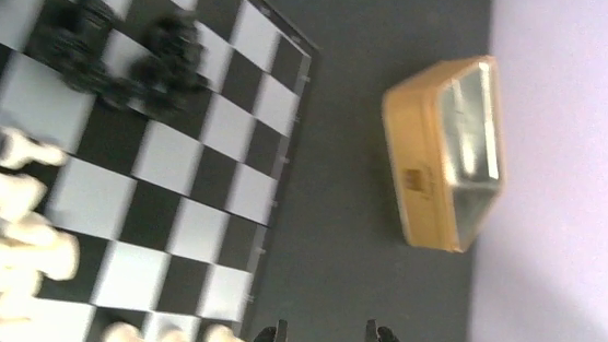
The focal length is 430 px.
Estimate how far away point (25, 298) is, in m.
0.17
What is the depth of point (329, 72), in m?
0.36
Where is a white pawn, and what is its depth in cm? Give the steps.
Position in the image: (220, 340)
Edge pixels: (204, 338), (243, 340)
Apparent size = √((243 - 204)² + (340 - 338)²) = 39 px
Actual size ≈ 2.3 cm
Depth = focal length · actual size / apparent size = 430 · 2.3 / 39 = 25.4 cm
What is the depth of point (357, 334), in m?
0.41
